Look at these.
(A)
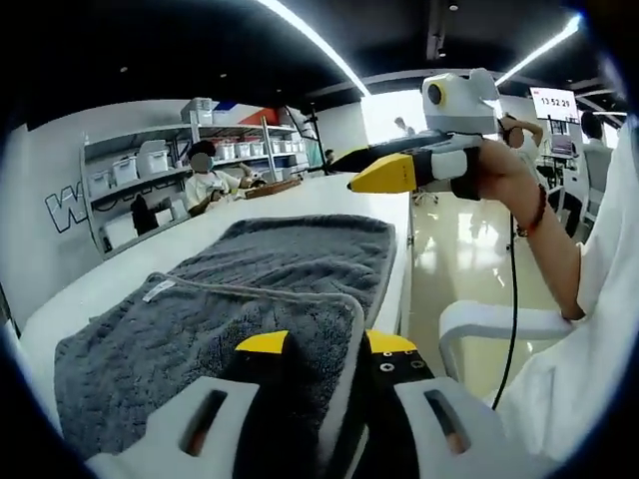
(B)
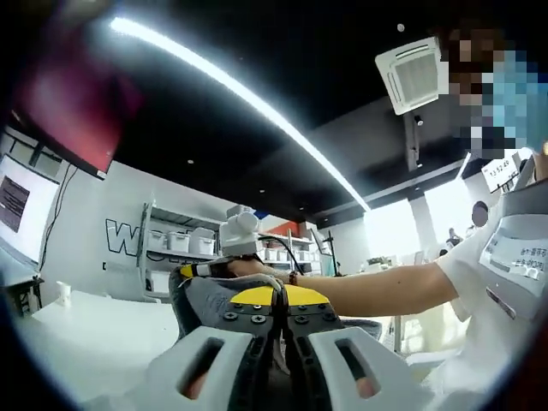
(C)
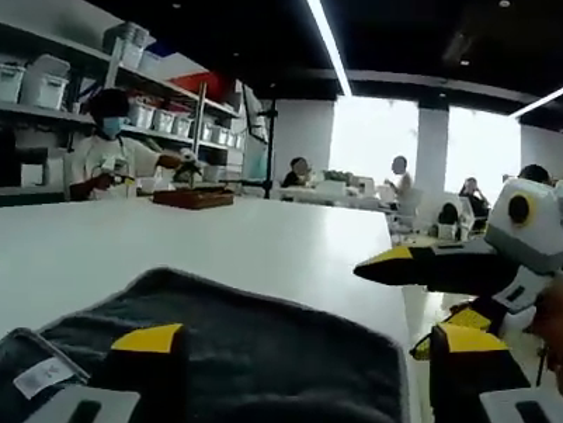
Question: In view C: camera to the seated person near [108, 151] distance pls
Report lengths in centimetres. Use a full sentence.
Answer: The seated person near [108, 151] appears at a camera distance of 141.4cm.

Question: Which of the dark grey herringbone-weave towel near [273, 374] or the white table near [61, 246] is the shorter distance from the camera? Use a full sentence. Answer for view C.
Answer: Weighing the dark grey herringbone-weave towel near [273, 374] against the white table near [61, 246] for camera distance, the nearer is the dark grey herringbone-weave towel.

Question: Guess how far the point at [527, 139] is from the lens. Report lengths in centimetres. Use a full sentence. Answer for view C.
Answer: The picture puts the point at [527, 139] at a depth of 487.6cm.

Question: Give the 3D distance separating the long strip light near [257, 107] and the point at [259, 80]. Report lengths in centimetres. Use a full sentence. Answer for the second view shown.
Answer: The long strip light near [257, 107] and the point at [259, 80] sit about 65.9cm from each other.

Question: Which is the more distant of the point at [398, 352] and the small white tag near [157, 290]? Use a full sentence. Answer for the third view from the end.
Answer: Seen from the camera, of the point at [398, 352] and the small white tag near [157, 290] the further one is the small white tag near [157, 290].

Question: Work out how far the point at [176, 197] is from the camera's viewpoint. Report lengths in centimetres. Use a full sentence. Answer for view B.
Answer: The distance between the lens and the point at [176, 197] is 288.0cm.

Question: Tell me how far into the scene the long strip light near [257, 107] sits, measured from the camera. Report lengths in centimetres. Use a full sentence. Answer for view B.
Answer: The z-distance from the camera to the long strip light near [257, 107] is 172.0cm.

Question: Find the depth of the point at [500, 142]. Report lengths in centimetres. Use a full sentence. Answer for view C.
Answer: The distance between the lens and the point at [500, 142] is 505.7cm.

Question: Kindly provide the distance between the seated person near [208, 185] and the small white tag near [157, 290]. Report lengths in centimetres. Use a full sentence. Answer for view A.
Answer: The distance separating the seated person near [208, 185] and the small white tag near [157, 290] is roughly 153.4cm.

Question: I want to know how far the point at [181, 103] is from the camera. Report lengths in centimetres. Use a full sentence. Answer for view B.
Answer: The camera is separated from the point at [181, 103] by 194.6cm.

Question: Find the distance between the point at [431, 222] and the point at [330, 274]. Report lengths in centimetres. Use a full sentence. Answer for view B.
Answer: The direct distance between the point at [431, 222] and the point at [330, 274] works out to 451.3cm.

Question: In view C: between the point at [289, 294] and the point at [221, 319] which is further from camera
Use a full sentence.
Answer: As for the point at [289, 294] and the point at [221, 319], the farther away is the point at [289, 294].

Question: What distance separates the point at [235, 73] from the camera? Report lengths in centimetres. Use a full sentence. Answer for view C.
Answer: From the look of it, the point at [235, 73] is 495.8cm from the camera.

